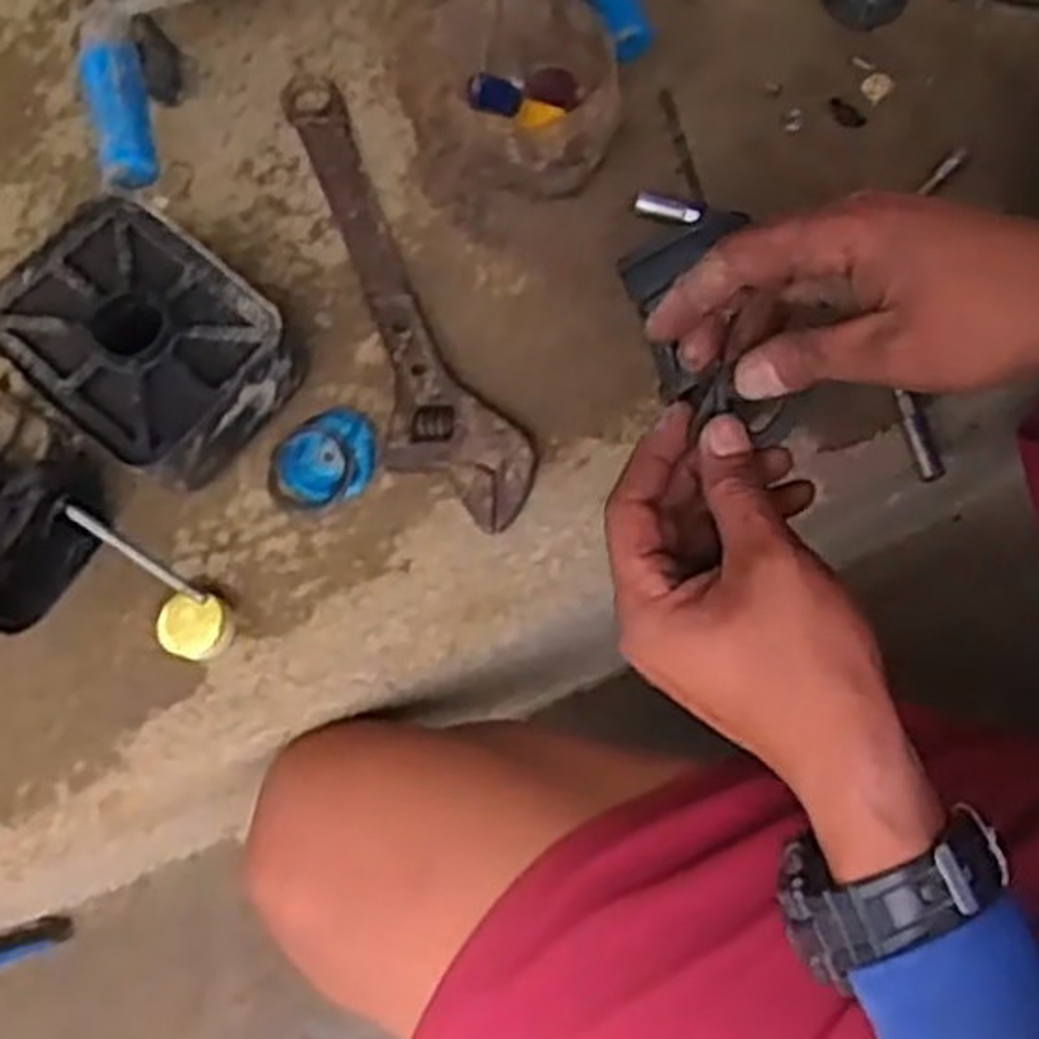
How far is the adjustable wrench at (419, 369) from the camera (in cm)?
63.6
